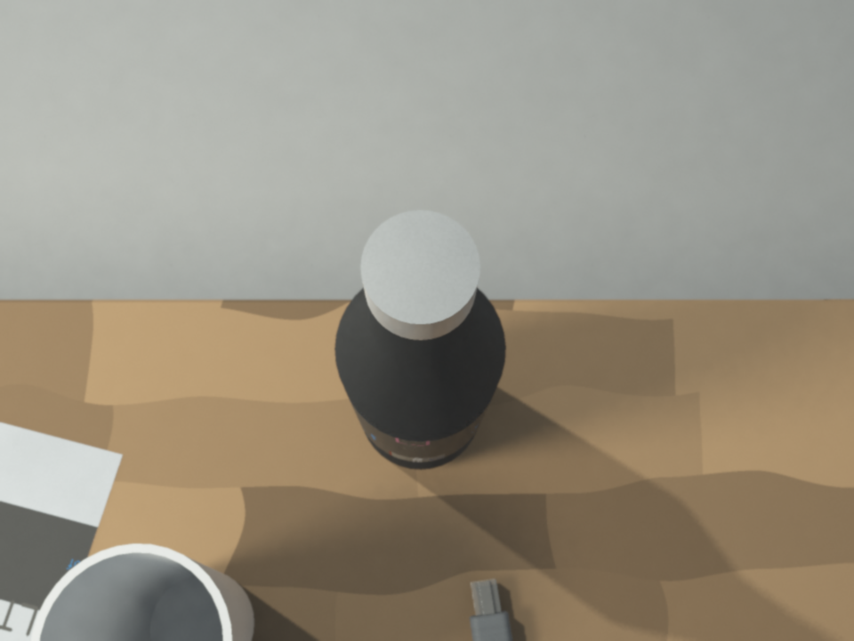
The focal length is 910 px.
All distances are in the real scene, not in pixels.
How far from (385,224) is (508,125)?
3.393 ft

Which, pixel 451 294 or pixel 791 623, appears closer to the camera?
pixel 451 294

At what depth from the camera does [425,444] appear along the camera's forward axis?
1.125 feet

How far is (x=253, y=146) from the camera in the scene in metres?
1.219

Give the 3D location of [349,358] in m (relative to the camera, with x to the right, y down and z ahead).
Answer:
(-0.026, 0.013, 0.302)

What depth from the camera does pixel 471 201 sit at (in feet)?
3.943

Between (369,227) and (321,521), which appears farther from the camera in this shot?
(369,227)

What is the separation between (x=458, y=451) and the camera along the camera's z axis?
0.420 metres

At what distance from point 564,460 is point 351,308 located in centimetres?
18.0

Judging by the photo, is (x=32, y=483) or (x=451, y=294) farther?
(x=32, y=483)

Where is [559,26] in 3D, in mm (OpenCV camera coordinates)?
(184, -410, 1268)

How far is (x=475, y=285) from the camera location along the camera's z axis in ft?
0.745

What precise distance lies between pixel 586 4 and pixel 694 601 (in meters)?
1.029

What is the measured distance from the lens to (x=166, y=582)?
0.415 metres

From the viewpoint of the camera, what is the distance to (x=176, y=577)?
1.360 feet

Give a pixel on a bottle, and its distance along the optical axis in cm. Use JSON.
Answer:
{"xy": [420, 341], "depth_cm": 24.5}

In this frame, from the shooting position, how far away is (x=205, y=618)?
42.3 centimetres

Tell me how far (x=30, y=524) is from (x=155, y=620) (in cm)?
7.7
